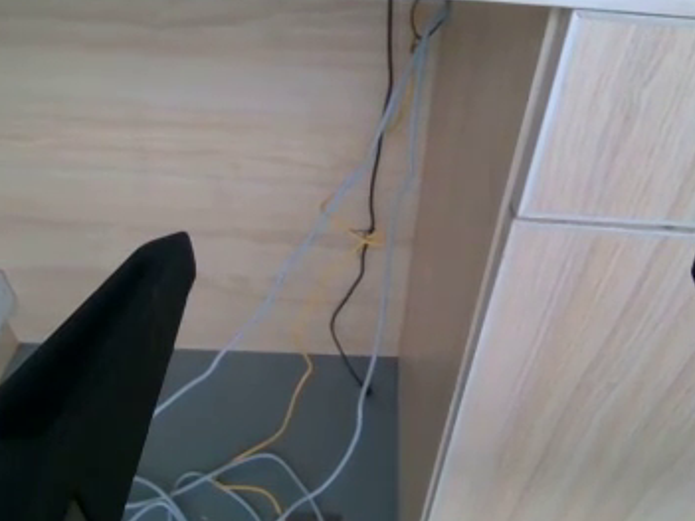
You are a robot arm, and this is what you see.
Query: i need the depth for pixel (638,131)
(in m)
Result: Roughly 0.322 meters from the viewpoint.
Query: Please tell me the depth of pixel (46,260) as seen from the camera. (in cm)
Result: 112.4 centimeters from the camera.
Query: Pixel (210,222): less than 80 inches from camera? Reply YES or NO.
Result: YES
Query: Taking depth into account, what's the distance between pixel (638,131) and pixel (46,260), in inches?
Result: Around 40.3 inches, point to point.
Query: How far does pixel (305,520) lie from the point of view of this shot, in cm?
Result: Depth: 106.1 centimeters.
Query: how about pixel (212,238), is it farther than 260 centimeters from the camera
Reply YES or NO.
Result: NO
